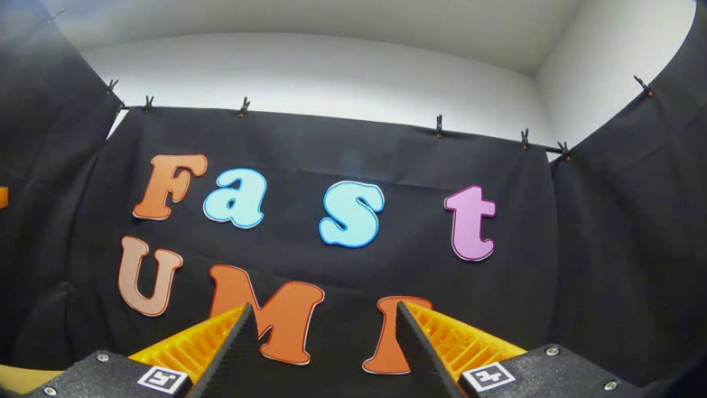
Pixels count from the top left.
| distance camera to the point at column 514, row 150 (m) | 0.65 |
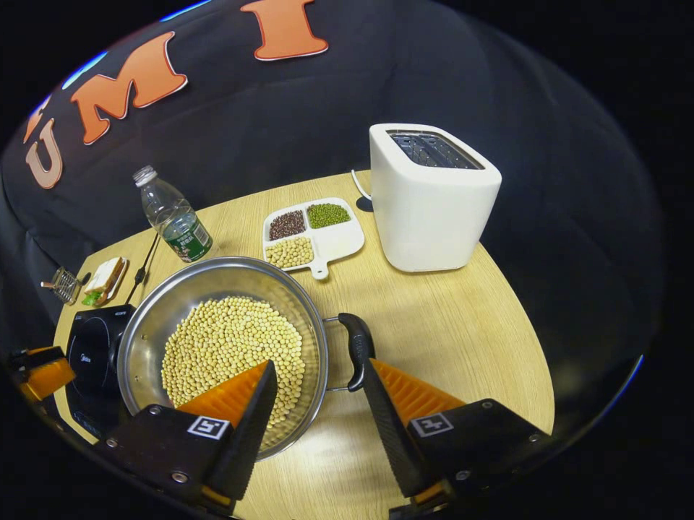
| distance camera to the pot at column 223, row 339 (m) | 0.23 |
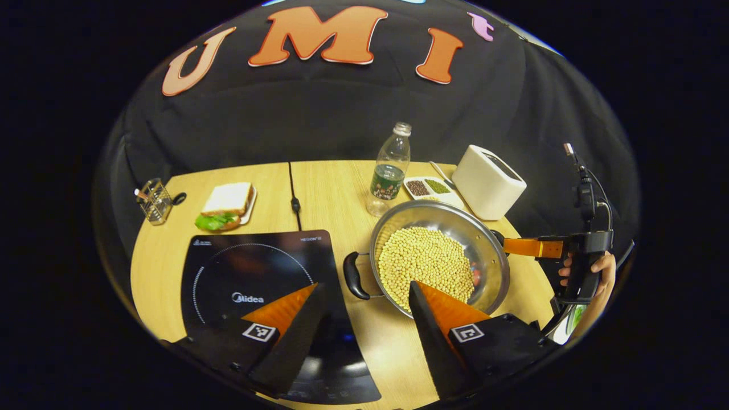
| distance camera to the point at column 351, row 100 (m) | 0.44 |
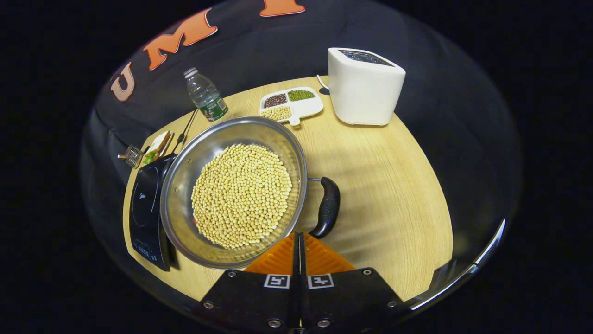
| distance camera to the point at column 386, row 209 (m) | 0.19 |
